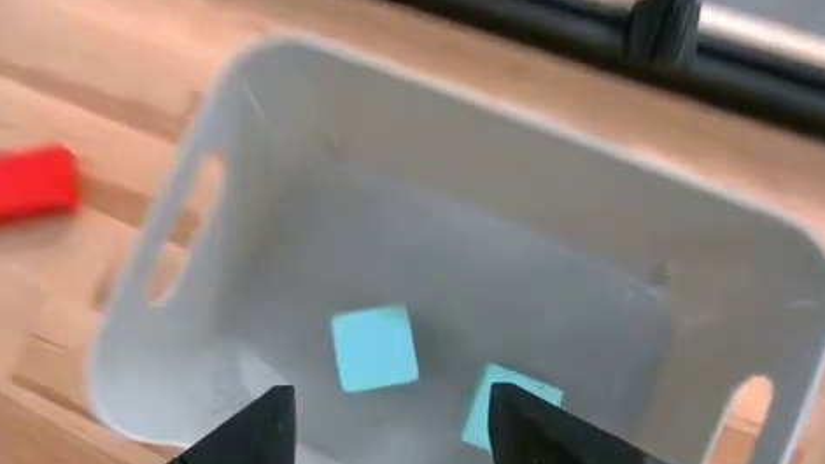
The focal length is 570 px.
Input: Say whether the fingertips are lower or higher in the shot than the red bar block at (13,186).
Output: The fingertips are lower in the shot.
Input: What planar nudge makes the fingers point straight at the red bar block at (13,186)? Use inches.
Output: Slide 6.5 in to the left and 0.7 in up.
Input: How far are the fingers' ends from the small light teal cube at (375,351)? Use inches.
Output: The gap is 4.2 in.
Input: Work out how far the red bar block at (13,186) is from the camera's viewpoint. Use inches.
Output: It's about 10.3 in away.
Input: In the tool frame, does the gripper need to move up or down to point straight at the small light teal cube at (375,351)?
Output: To aim directly at the small light teal cube at (375,351), the end effector must shift, in its own frame, down.
